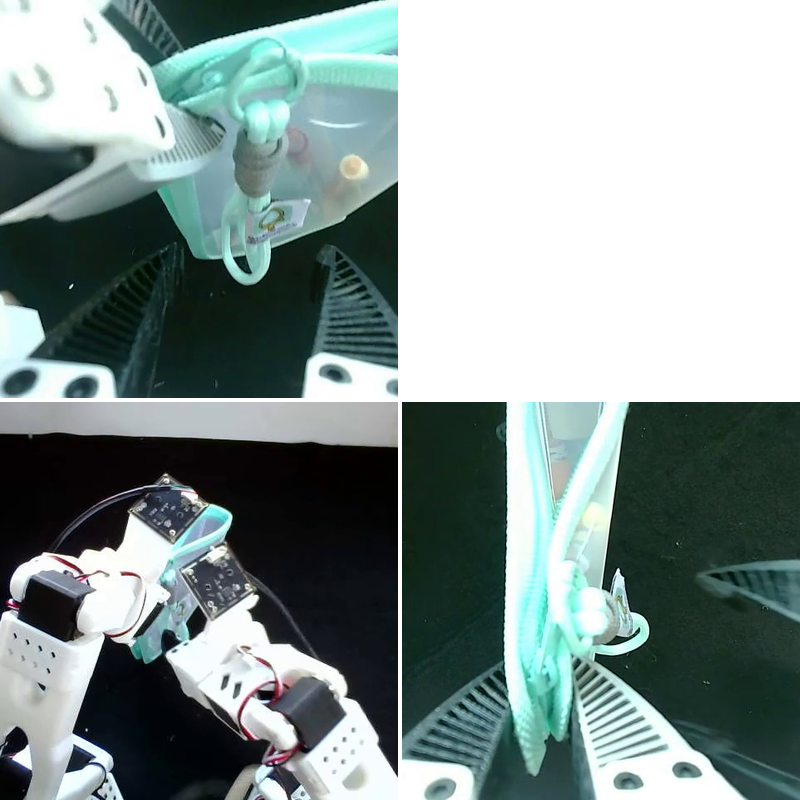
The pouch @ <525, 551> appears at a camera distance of 10.2 cm.
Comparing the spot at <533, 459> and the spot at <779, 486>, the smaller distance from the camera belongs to the spot at <533, 459>.
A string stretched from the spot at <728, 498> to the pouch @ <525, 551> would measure 24.3 cm.
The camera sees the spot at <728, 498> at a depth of 30.2 cm.
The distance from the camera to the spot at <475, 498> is 32.4 cm.
